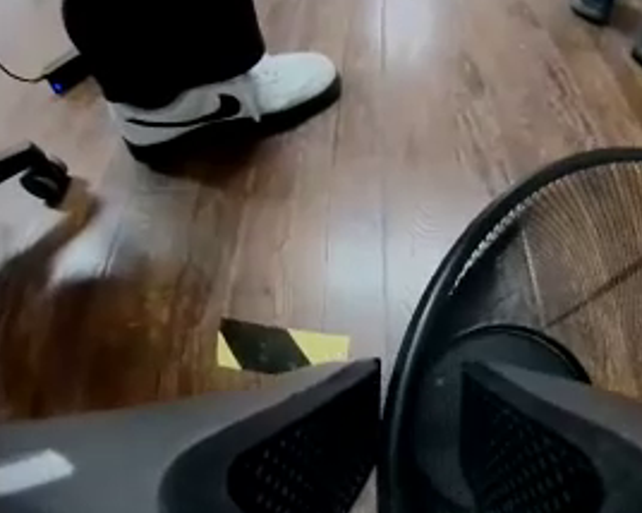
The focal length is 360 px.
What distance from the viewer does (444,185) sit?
46.8cm

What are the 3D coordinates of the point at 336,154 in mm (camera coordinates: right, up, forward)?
(19, 146, 513)

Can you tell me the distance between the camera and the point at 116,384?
17.15 inches

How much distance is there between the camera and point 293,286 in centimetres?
44.4

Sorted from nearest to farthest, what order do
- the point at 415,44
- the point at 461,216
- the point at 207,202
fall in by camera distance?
the point at 461,216, the point at 207,202, the point at 415,44

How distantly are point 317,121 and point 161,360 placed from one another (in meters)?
0.392

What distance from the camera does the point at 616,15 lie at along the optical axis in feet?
1.942

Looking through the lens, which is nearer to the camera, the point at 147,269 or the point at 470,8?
the point at 147,269

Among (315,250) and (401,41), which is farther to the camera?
(401,41)

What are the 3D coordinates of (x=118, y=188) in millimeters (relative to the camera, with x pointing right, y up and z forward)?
(-317, 94, 552)

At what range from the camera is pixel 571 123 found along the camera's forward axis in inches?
18.87

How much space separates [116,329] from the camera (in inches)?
18.17

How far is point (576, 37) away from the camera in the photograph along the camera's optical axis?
22.36 inches

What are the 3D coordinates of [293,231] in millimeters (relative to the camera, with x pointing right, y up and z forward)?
(-36, 32, 474)

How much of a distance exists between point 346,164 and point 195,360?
12.46 inches

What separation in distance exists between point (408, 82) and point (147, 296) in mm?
513

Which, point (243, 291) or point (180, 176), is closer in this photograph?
point (243, 291)

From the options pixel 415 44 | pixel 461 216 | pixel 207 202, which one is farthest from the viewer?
pixel 415 44

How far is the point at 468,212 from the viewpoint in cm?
44.6

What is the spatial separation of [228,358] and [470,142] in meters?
0.440

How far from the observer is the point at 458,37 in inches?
23.60

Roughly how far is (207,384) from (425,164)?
15.53 inches

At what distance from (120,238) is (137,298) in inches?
3.88
